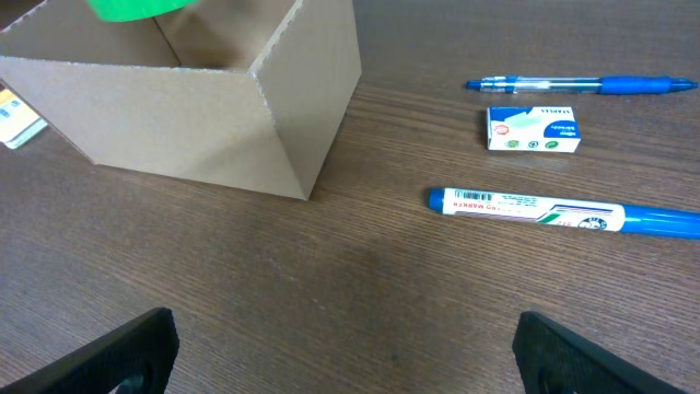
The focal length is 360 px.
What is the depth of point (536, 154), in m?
0.231
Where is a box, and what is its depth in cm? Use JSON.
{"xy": [198, 93], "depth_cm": 17.2}
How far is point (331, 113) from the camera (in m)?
0.249
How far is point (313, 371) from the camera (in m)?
0.181
